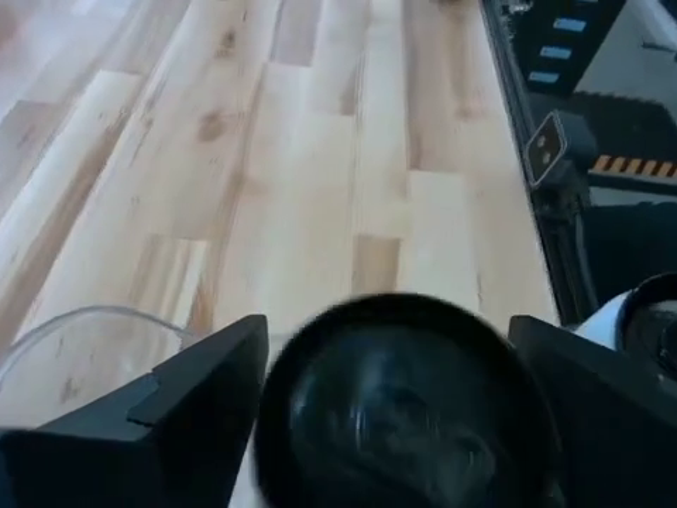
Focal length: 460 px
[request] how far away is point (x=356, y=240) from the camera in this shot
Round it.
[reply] 31 centimeters
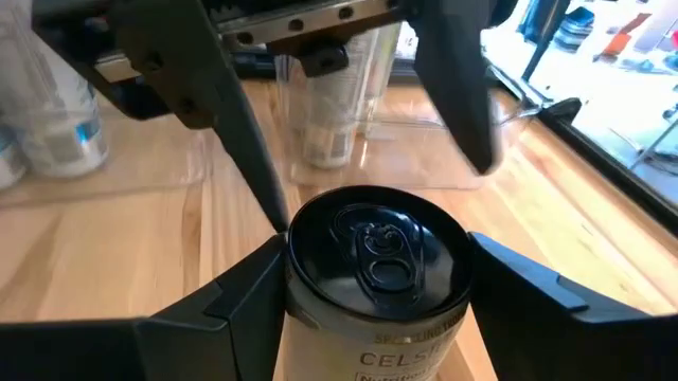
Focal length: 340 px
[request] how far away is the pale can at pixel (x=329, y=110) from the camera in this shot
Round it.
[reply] 32 centimeters
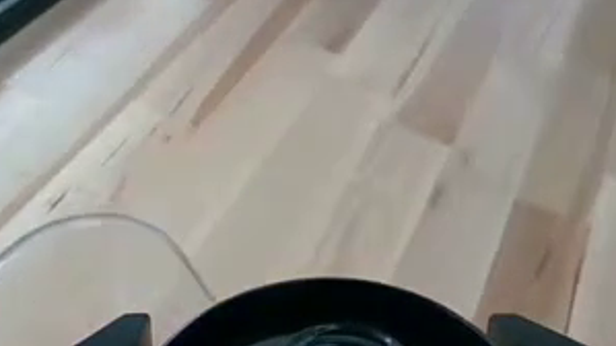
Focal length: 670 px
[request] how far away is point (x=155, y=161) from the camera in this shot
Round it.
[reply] 37 centimeters
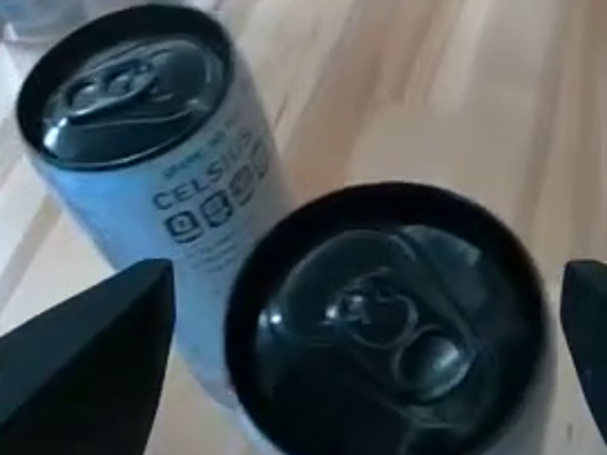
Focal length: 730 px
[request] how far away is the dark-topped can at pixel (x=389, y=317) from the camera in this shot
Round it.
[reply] 12 centimeters
